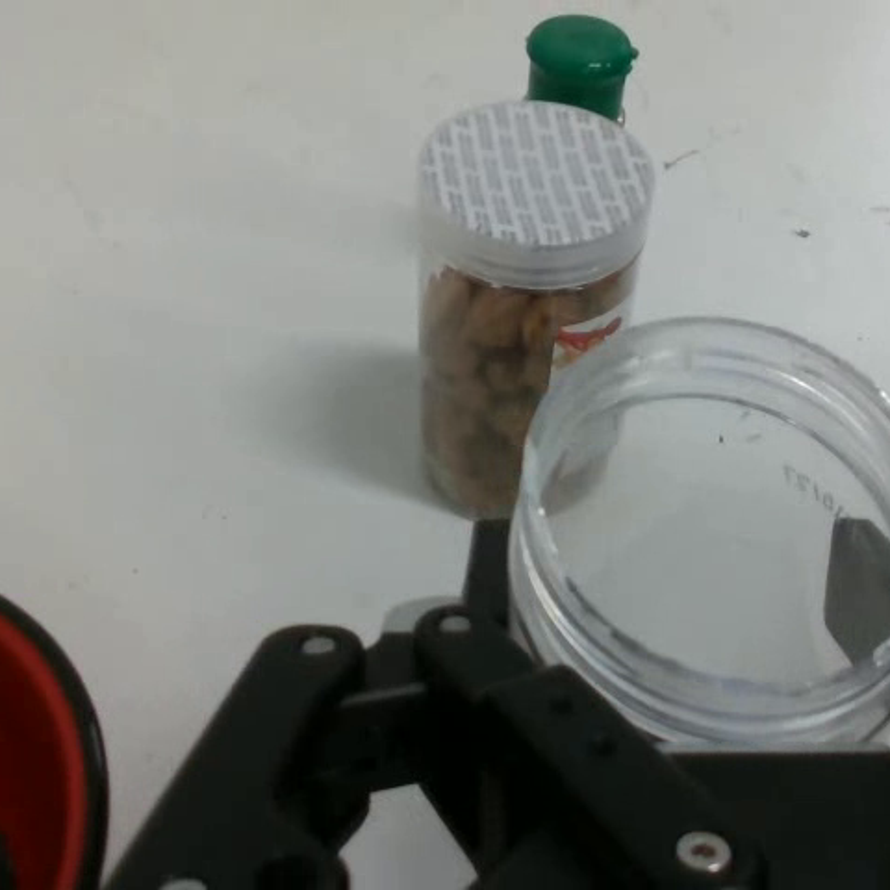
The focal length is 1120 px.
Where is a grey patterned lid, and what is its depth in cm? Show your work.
Position in the image: (533, 186)
Edges: (421, 194), (651, 194)
Apparent size = 651 - 421 = 230 px
Actual size ~ 6.1 cm
Depth = focal length * actual size / apparent size = 1120 * 6.1 / 230 = 29.7 cm
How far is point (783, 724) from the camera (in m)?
0.147
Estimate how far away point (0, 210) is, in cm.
47.1
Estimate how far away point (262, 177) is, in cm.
49.6
